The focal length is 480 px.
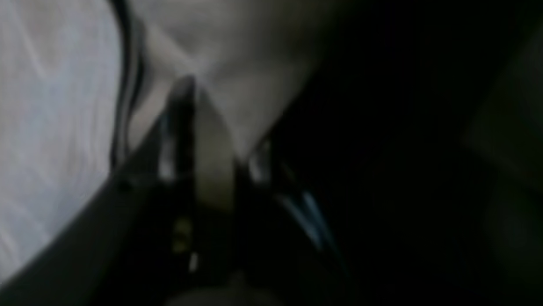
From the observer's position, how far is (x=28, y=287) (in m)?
0.062

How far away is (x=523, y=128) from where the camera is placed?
3.87 inches

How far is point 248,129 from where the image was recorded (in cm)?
9.9

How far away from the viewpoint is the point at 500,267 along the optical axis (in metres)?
0.104

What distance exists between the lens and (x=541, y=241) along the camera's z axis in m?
0.100

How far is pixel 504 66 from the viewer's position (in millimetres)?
98

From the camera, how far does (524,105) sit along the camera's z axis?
99 mm

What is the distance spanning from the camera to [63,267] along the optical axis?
66 millimetres

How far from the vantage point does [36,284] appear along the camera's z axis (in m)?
0.062
